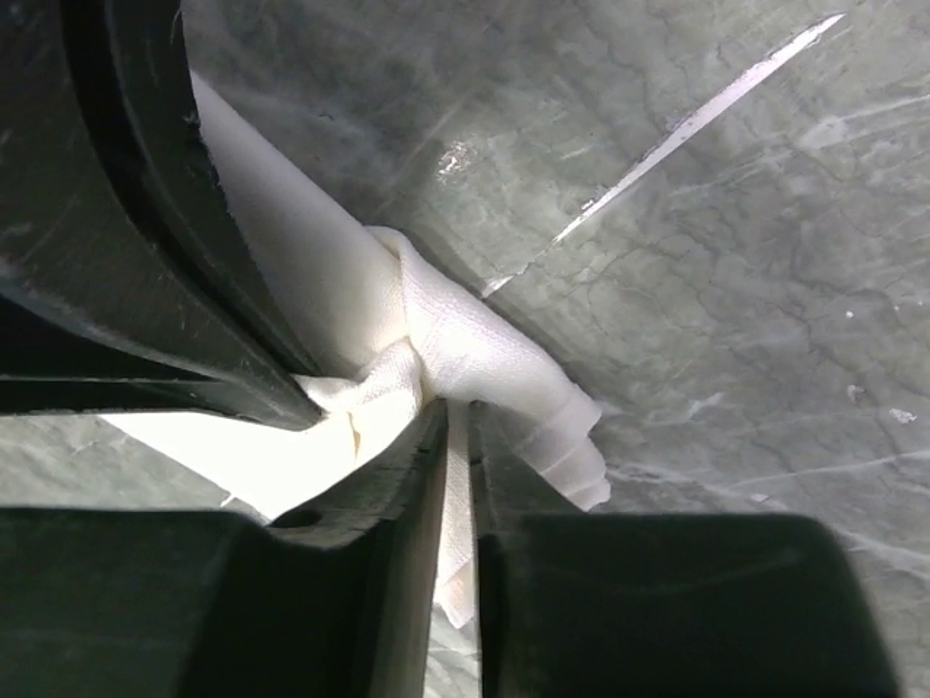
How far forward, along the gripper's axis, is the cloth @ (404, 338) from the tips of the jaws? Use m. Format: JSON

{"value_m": 0.012}

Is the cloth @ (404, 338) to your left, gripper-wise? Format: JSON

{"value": true}

